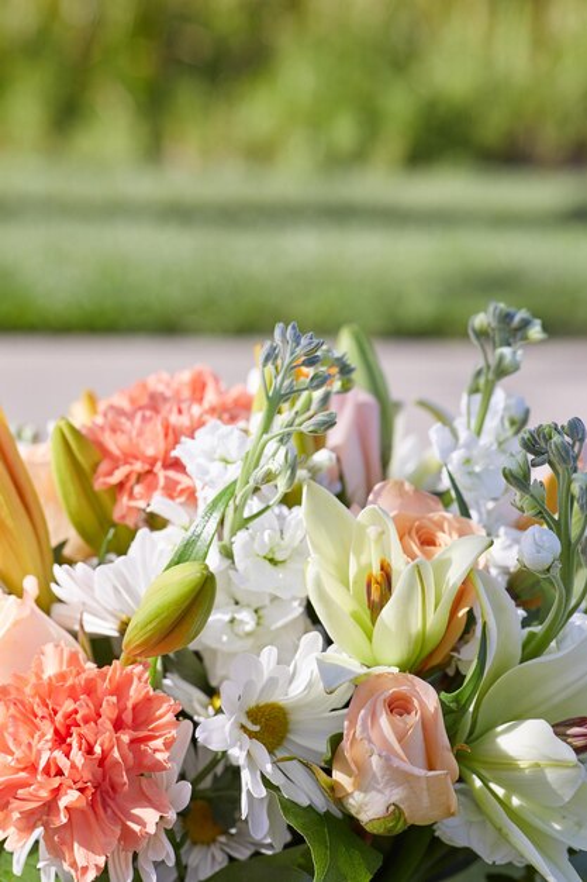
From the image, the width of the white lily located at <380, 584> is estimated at 6.6 centimetres.
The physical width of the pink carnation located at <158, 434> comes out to 5.8 centimetres.
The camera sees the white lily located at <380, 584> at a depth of 74.3 centimetres.
